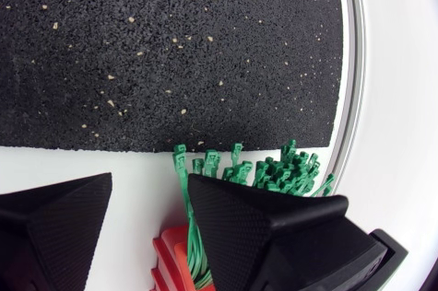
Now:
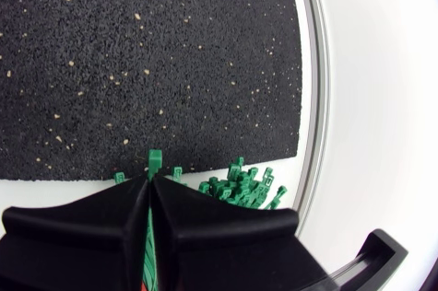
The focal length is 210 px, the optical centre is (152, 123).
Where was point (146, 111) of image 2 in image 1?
[206, 81]
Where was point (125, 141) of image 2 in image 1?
[183, 111]
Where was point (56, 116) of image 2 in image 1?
[110, 77]
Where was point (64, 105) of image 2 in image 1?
[120, 65]
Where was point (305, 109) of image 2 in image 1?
[341, 100]
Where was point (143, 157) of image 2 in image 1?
[198, 129]
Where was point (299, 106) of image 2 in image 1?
[336, 96]
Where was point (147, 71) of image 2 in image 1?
[210, 38]
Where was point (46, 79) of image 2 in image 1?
[101, 34]
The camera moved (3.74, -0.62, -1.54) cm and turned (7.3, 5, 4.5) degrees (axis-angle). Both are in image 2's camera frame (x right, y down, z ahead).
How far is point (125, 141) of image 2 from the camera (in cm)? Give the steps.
In image 1: (183, 111)
Lens distortion: small
Corrected for the turn = (183, 111) rotated by (-7.3, -5, -4.5) degrees = (164, 136)
Parallax in x = 164 - 125 = 39 px
Pixels from centre = 164 - 152 = 12 px
Depth = (focal length * move right - pixels from centre * move ahead) / parallax = (210 * 3.74 - 12 * (-1.54)) / 39 = (785.4 - (-18.48)) / 39 = 803.88 / 39 = 20.6 cm
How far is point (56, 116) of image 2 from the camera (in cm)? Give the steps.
In image 1: (110, 77)
Lens distortion: too large to triangulate
Depth by eye ≈ 17.6 cm
